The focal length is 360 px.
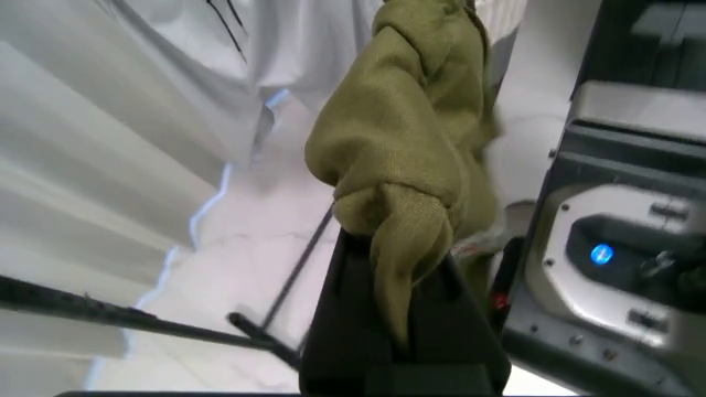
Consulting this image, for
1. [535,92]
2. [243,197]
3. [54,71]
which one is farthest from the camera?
[243,197]

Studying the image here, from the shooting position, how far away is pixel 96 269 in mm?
1114

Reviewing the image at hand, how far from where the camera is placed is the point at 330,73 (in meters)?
0.690

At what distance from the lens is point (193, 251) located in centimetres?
133.1

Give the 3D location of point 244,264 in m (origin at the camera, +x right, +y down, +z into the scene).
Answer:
(-0.364, 0.215, 1.229)

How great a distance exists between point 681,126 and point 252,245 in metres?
1.154

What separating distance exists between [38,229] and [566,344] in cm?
122.9

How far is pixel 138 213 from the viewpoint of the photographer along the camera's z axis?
115.7 centimetres

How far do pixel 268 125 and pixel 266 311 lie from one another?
0.576 m

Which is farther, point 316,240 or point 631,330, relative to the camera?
point 316,240

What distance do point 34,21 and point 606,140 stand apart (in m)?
1.155

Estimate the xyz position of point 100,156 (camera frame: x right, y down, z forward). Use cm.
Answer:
(-73.7, -13.6, 104.5)

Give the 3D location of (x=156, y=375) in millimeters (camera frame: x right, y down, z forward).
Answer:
(-627, 561, 1144)

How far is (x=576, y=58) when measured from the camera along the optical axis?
3.816ft

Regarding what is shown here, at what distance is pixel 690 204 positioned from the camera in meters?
0.324

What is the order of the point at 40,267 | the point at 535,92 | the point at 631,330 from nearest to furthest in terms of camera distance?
1. the point at 631,330
2. the point at 40,267
3. the point at 535,92

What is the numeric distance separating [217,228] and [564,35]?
1.418 meters

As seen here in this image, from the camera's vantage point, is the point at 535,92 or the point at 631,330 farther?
the point at 535,92

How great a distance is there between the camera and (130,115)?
1055mm

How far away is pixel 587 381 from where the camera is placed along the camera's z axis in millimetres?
294

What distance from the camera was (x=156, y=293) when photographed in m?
1.300

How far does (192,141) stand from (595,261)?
1.250 meters

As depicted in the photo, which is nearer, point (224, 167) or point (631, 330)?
point (631, 330)
